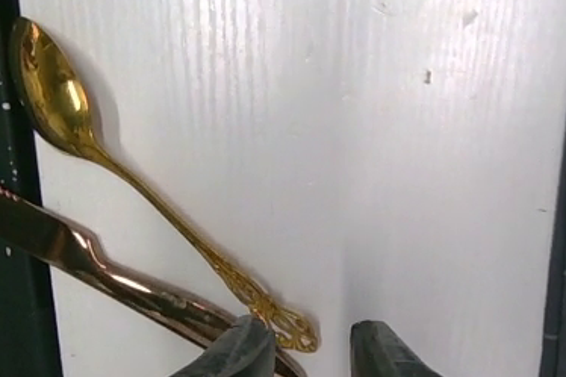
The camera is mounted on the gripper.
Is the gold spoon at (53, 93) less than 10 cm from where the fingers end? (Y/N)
N
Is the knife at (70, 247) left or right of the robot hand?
Left
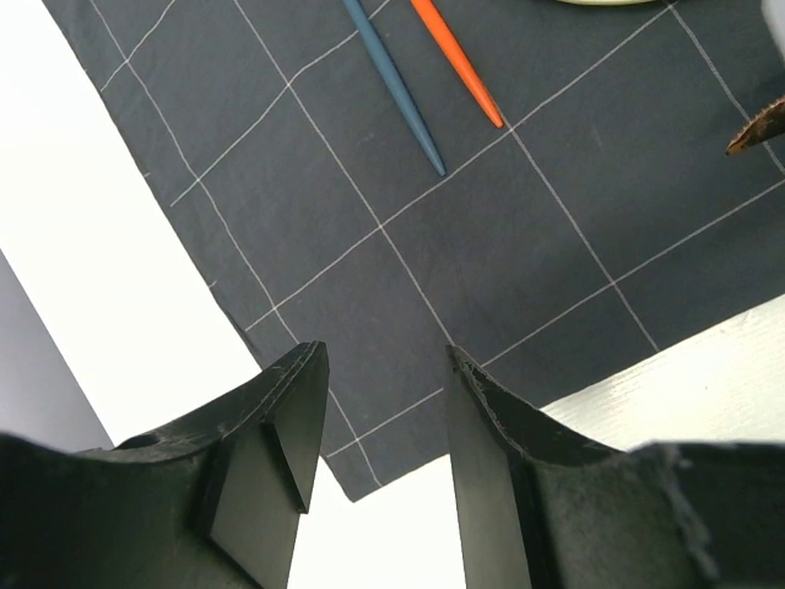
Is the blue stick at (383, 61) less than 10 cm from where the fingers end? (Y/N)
N
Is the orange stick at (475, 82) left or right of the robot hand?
Right
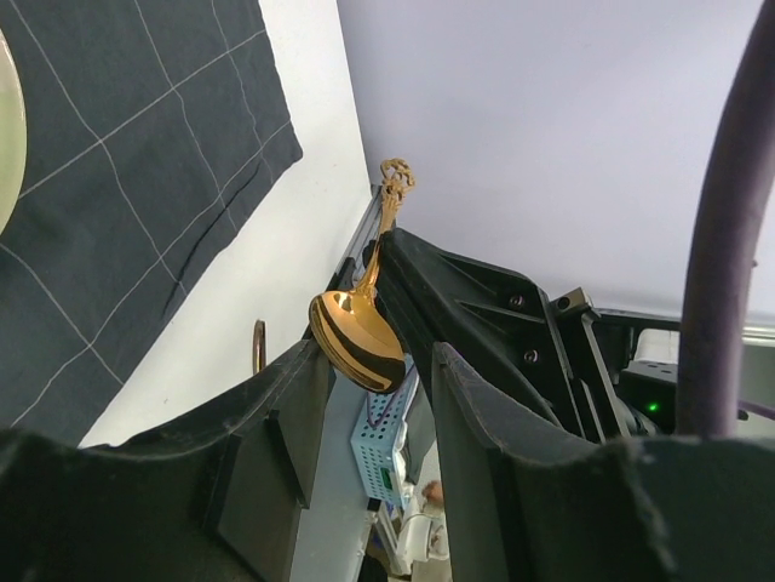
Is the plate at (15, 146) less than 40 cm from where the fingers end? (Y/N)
Y
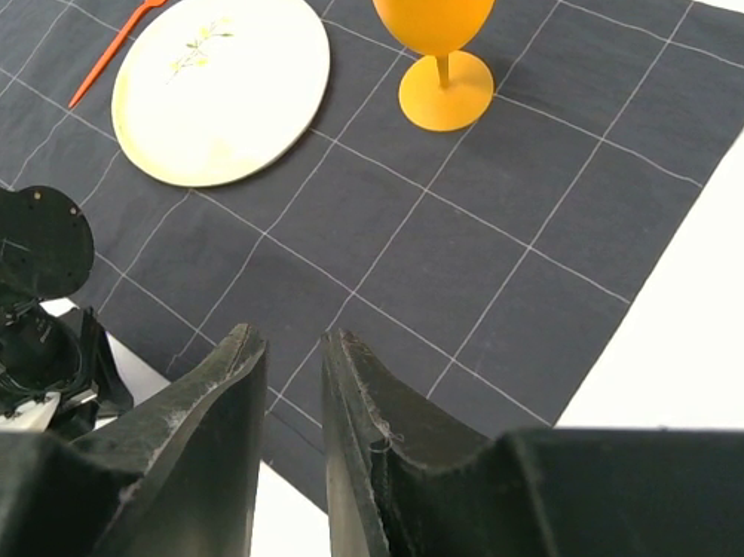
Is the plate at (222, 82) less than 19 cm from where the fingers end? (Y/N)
N
